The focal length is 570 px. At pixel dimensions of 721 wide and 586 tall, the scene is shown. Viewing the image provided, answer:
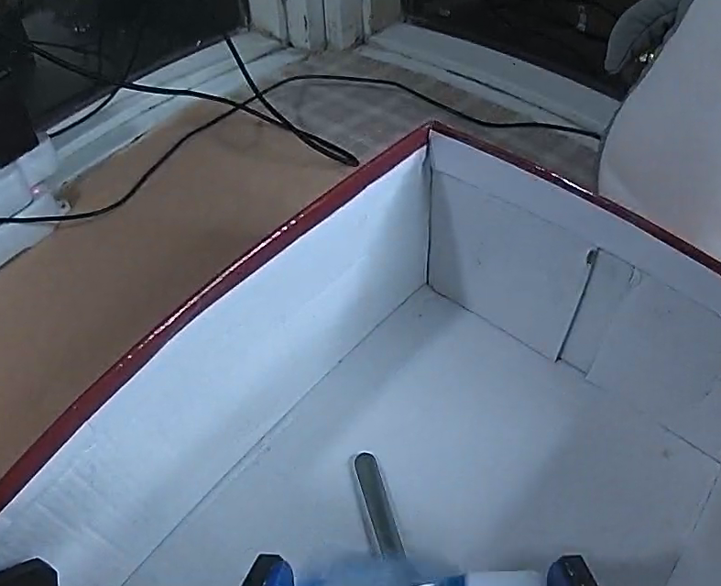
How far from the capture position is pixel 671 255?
0.623 ft

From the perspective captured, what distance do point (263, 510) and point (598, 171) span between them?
0.28 meters

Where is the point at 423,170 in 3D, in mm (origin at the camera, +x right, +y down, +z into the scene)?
(27, -56, 251)

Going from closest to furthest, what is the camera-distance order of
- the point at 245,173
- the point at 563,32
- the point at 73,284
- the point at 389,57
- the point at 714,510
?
the point at 714,510, the point at 73,284, the point at 245,173, the point at 563,32, the point at 389,57

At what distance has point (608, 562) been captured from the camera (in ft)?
0.66

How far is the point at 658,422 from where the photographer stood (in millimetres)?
243

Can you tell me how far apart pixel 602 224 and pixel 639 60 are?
17.2cm

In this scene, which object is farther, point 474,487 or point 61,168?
point 61,168

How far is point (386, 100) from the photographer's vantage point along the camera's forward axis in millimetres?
473

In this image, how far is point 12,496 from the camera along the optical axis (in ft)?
0.46

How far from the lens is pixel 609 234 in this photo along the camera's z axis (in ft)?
0.68

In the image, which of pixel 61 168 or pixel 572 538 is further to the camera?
pixel 61 168

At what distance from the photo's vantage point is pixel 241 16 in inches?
21.49

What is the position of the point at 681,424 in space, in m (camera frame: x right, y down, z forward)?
(0.152, 0.056, 0.232)

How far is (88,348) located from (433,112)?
1.048 ft

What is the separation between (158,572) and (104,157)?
1.196 ft

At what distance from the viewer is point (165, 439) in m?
0.20

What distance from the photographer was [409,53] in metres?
0.53

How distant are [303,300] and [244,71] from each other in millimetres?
375

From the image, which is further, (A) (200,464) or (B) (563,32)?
(B) (563,32)

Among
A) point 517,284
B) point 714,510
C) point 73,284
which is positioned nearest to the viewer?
point 714,510

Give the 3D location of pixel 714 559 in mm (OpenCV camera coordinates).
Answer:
(120, 85, 148)

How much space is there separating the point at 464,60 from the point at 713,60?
0.948 ft
